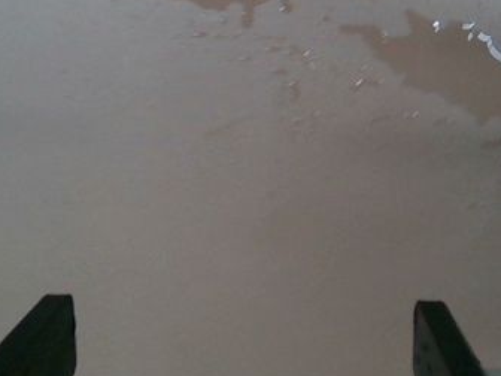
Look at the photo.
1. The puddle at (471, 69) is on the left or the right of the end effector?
right
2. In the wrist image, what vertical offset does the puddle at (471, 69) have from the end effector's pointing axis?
up 7.1 centimeters
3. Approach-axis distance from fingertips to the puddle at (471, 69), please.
37.4 centimeters
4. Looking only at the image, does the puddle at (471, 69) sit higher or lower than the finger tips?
higher
